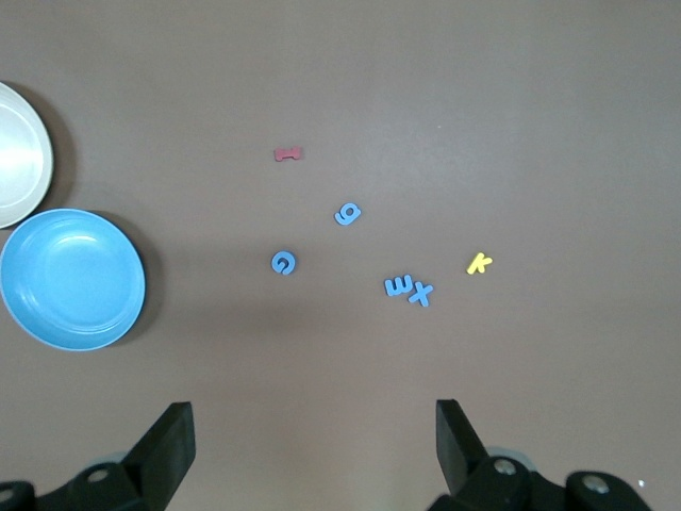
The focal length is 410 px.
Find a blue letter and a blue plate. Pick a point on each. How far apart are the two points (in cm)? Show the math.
Blue letter: at (400, 286), depth ≈ 58.2 cm
Blue plate: at (71, 274), depth ≈ 57.3 cm
Offset across the image ≈ 46.2 cm
Depth offset = 58.2 - 57.3 = 0.9 cm
Distance = √(offset across the image² + depth offset²) = √(46.2² + 0.9²) = 46.2 cm
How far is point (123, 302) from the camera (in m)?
0.58
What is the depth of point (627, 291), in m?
0.58
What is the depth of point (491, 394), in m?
0.61
